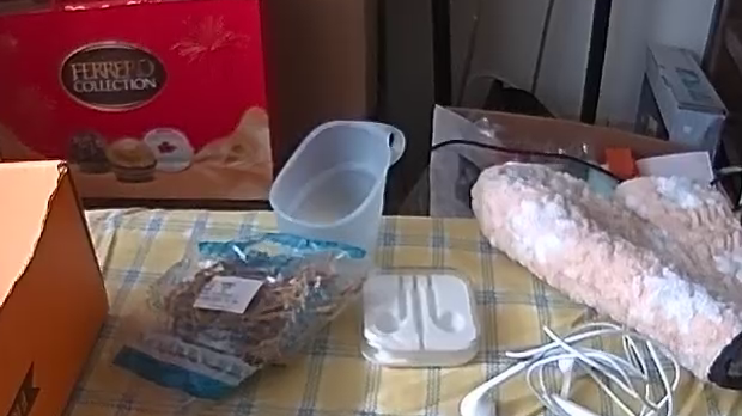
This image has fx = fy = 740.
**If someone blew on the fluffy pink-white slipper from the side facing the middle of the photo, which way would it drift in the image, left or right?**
Right

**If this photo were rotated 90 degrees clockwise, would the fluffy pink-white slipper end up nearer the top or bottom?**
Bottom

